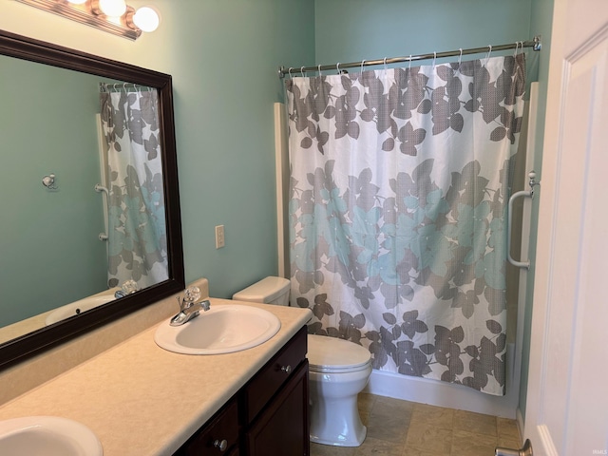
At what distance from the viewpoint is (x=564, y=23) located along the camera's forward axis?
0.67 m

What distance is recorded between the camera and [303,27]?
2.82 metres

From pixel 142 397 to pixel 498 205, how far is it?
1.90 metres

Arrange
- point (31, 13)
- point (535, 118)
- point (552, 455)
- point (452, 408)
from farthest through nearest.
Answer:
point (452, 408) > point (535, 118) > point (31, 13) > point (552, 455)

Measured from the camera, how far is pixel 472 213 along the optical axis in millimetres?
2209

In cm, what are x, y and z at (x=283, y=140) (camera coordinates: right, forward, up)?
(-13, 257, 56)

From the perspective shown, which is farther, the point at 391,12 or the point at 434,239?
the point at 391,12

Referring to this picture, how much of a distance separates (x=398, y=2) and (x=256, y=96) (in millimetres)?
1309

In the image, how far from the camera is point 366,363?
2086mm

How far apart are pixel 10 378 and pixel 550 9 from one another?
8.12 feet

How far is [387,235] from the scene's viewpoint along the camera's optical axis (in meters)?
2.38

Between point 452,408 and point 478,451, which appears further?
point 452,408

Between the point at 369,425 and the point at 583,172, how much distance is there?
7.00 ft

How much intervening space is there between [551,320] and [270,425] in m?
1.06

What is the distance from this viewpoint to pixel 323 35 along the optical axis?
2998mm

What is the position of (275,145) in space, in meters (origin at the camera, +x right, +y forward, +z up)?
(-0.18, 2.53, 0.52)

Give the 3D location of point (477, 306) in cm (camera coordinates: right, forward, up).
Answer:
(98, 226, -44)

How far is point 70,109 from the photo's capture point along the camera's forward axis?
4.11ft

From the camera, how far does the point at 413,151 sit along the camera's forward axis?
225 cm

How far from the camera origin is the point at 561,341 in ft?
2.09

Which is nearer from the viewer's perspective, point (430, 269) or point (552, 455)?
point (552, 455)

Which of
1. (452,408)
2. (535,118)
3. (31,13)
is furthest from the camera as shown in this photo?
(452,408)

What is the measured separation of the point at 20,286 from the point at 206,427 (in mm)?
661
